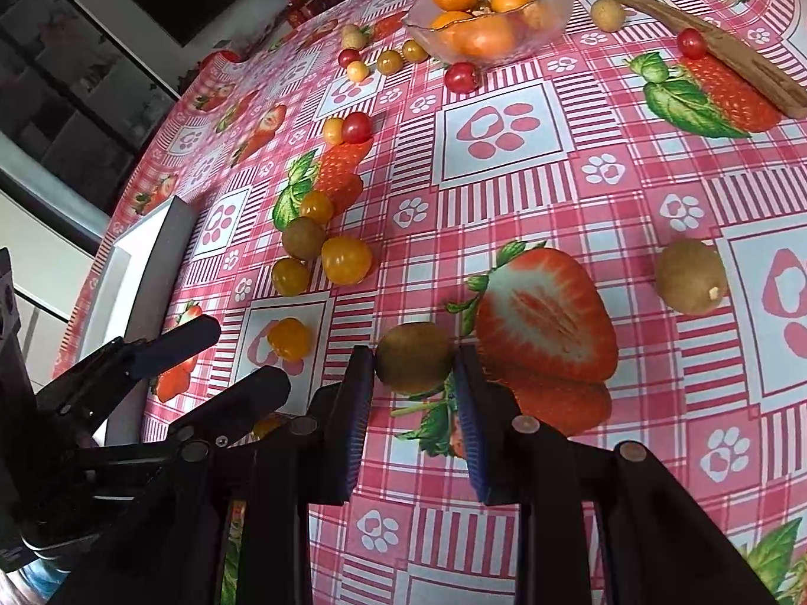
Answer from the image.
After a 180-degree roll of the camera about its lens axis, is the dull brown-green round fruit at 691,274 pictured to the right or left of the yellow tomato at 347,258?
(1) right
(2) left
2
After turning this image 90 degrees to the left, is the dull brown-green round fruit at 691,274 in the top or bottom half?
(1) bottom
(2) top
2
